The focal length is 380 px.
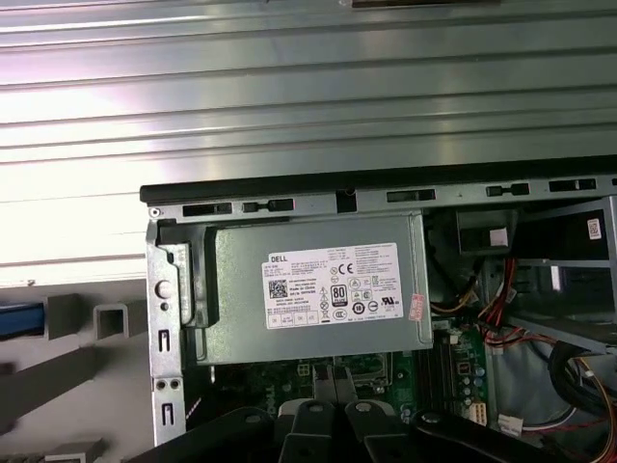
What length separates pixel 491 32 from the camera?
39.3 cm

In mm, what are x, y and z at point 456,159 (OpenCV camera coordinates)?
(150, -78, 385)

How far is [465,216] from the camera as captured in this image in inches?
8.71

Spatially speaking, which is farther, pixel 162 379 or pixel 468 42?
pixel 468 42

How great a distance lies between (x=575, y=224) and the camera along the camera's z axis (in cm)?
24.9

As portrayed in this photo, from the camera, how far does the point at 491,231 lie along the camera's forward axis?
8.75 inches

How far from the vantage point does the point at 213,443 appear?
0.091m

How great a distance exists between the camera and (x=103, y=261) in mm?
375

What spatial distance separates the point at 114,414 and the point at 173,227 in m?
0.258

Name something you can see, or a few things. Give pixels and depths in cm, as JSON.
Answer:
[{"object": "grey fixture blocks", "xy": [66, 315], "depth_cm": 34.8}, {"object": "disk", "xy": [19, 321], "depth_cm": 30.1}]

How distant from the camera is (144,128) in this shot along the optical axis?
38.3 cm

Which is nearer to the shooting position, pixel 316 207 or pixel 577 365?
pixel 316 207

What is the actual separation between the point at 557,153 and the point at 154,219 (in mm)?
391

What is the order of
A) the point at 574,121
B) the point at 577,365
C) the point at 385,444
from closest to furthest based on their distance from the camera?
the point at 385,444 < the point at 577,365 < the point at 574,121

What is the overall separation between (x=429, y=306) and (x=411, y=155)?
8.28 inches

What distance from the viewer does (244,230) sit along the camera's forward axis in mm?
217

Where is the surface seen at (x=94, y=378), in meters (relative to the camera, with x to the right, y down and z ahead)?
(-0.205, 0.136, 0.362)

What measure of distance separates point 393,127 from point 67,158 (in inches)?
13.02
